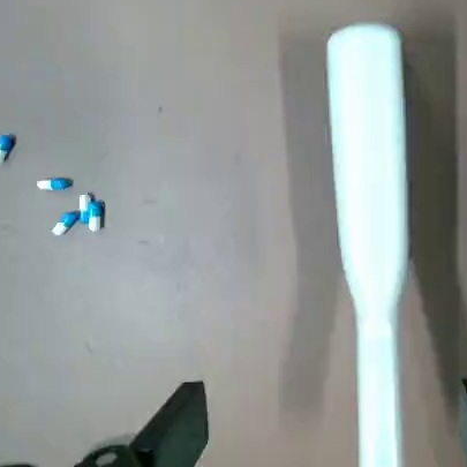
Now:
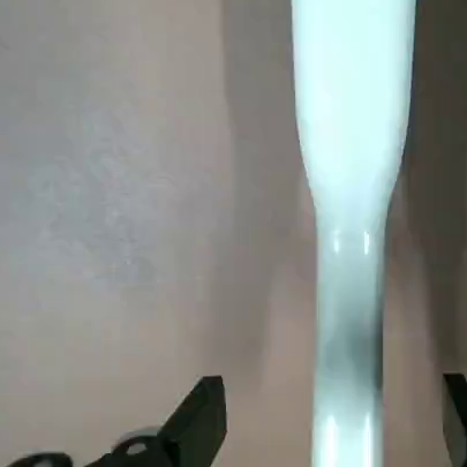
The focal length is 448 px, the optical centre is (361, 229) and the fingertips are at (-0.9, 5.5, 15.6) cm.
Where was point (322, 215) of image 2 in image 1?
[358, 313]
